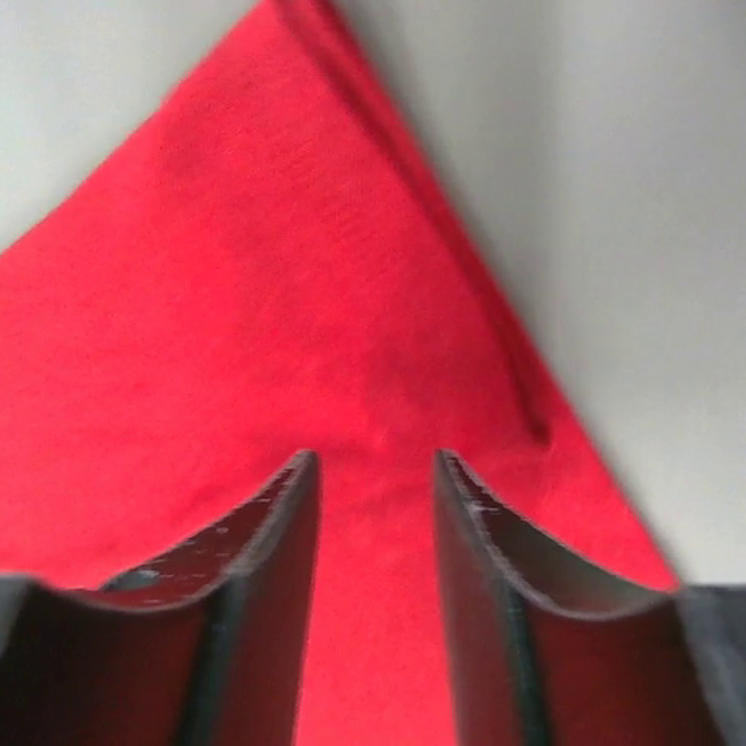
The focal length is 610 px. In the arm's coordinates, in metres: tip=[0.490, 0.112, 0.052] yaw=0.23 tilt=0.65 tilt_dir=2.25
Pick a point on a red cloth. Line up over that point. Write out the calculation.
Red cloth: at (260, 286)
Spot straight below the gripper: (407, 420)
Error right in the image ≈ -0.044 m
Error up in the image ≈ 0.036 m
Image right, in the arm's axes = (cos(yaw), sin(yaw)) = (cos(0.23), sin(0.23)) = (0.974, 0.228)
Image up, in the arm's axes = (-sin(yaw), cos(yaw)) = (-0.228, 0.974)
Move = error right × image right + error up × image up = -0.044 × (0.974, 0.228) + 0.036 × (-0.228, 0.974) = (-0.051, 0.025) m
Target = tip + move = (0.490, 0.112) + (-0.051, 0.025) = (0.439, 0.137) m
Length of the move = √((-0.051)² + 0.025²) = 0.057 m
Lined up already (within 0.02 m)? 0.057 ≥ 0.02, so no
